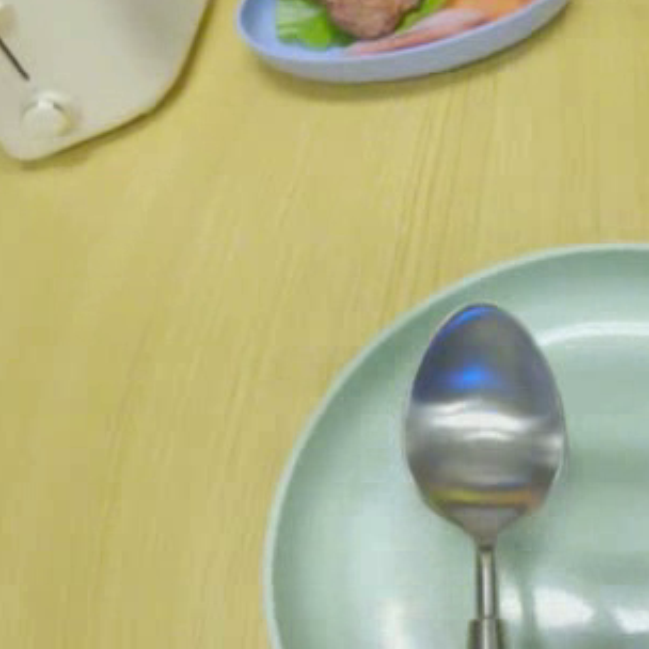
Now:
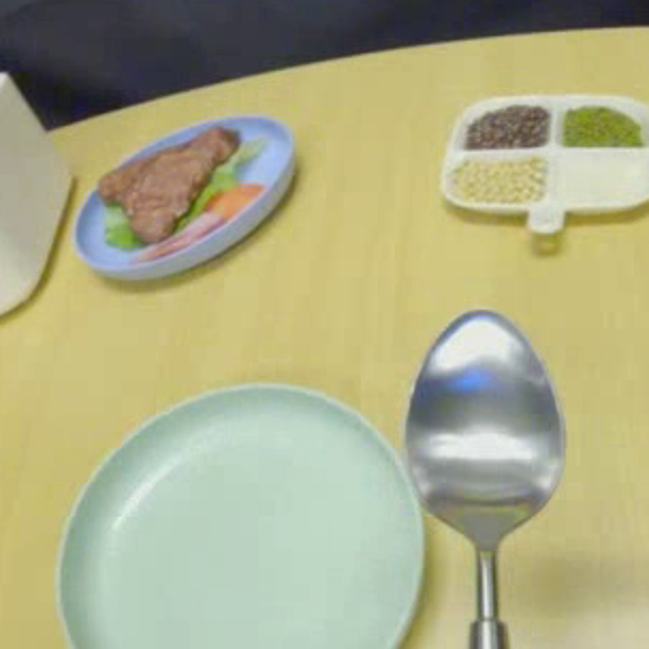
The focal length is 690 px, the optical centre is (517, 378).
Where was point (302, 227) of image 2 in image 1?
[599, 42]
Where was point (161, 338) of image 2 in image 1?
[395, 166]
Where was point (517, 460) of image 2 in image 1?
moved
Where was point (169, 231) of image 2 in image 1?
[393, 26]
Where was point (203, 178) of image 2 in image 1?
out of view
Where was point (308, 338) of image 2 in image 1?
out of view
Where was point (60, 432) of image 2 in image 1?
[215, 303]
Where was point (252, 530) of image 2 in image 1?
[644, 498]
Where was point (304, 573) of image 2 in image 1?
out of view
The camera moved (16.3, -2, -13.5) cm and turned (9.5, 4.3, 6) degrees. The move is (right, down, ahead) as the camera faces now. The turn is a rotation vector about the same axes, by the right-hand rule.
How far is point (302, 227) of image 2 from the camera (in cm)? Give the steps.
Same point in image 1: (599, 42)
Lens distortion: too large to triangulate
Depth ≈ 49.3 cm
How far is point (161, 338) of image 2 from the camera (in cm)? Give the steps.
Same point in image 1: (395, 166)
Lens distortion: too large to triangulate
Depth ≈ 43.4 cm
